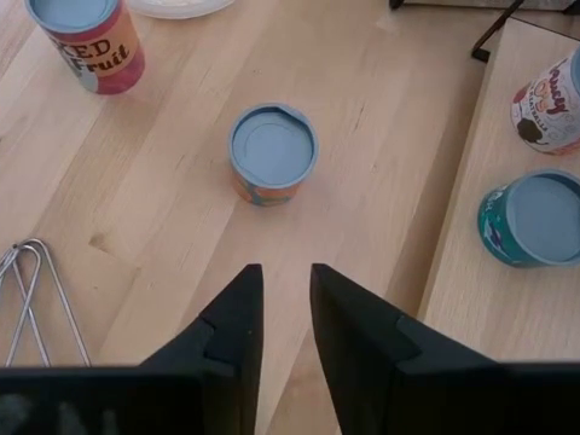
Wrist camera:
Q: From the camera's view, to sweep the teal-labelled can at <540, 221> away from the gripper, do you sweep to the left?
A: No.
Q: Plotting raw top-origin pixel (x, y) centers on a standard y-up chart, which point sits nearer the chart's top, the pink can at <575, 106> or the teal-labelled can at <540, 221>?
A: The teal-labelled can.
Q: If the pink can at <575, 106> switched sides relative to the gripper, would it end up on the camera's left?
A: Yes.
